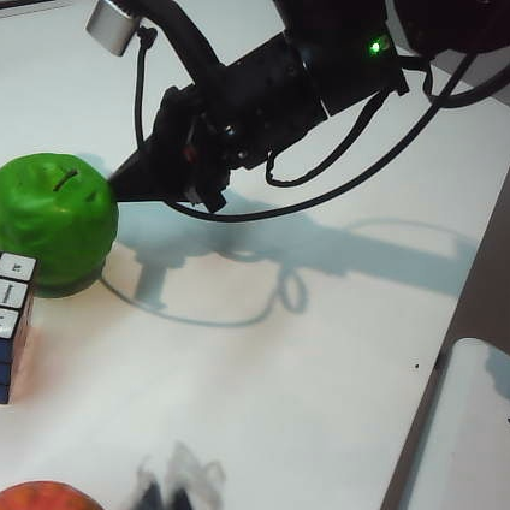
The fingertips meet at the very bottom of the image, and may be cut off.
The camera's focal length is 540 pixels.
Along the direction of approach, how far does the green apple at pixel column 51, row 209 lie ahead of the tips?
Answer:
I'd say 22 centimetres.
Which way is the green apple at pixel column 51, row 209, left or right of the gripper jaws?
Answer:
I'd say left.
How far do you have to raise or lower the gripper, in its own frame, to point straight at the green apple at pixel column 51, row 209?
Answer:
Move the gripper 3 centimetres down.
